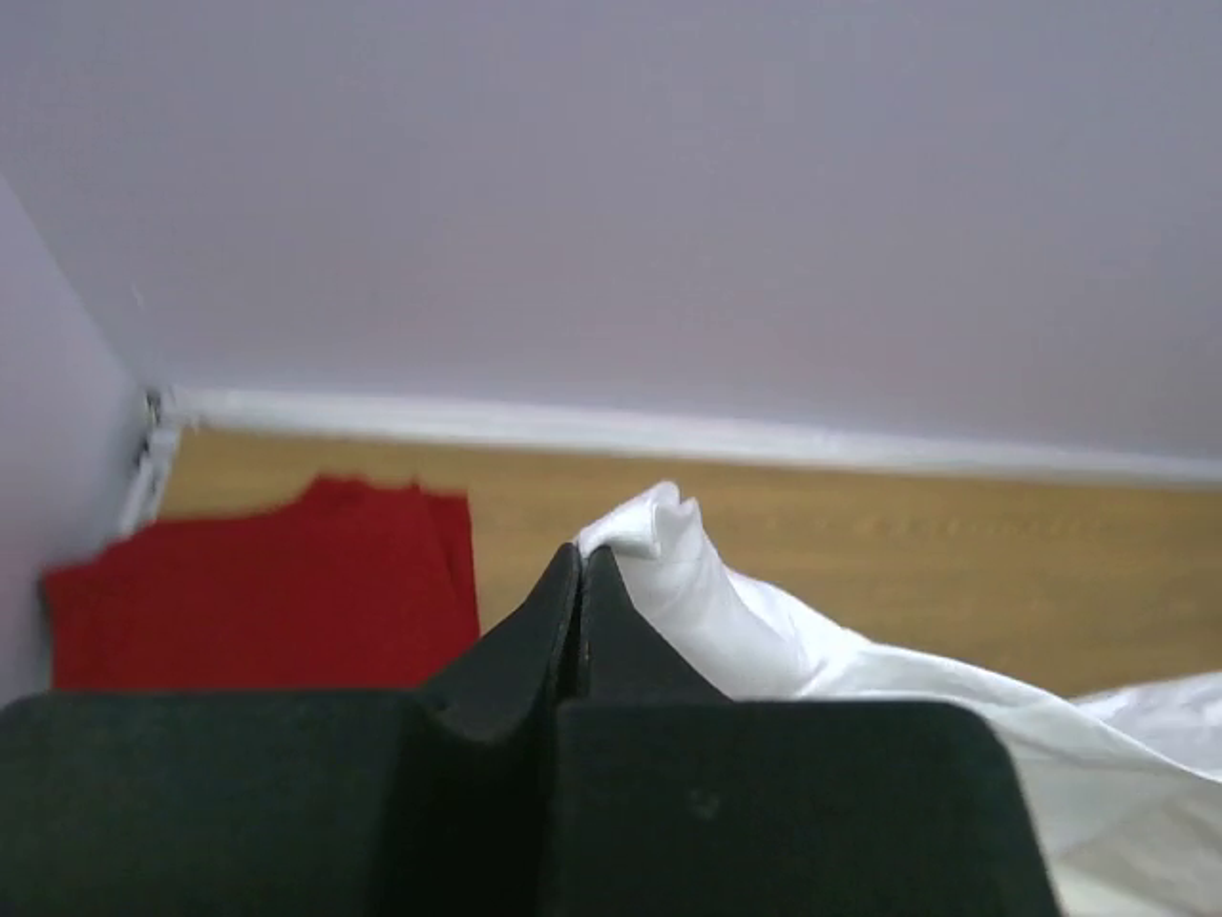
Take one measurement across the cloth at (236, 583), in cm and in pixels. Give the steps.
Actual size ~ 29.7 cm
Opposite edges: (42, 587), (474, 580)
Apparent size = sqrt((474 - 42)**2 + (587 - 580)**2) = 432 px
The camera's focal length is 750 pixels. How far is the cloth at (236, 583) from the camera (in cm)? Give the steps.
Depth = focal length * actual size / apparent size = 750 * 29.7 / 432 = 51.6 cm
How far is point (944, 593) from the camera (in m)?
0.660
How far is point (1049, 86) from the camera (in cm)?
43.1
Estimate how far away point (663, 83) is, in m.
0.425
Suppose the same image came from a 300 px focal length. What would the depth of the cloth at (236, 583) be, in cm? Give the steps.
Depth = focal length * actual size / apparent size = 300 * 29.7 / 432 = 20.6 cm
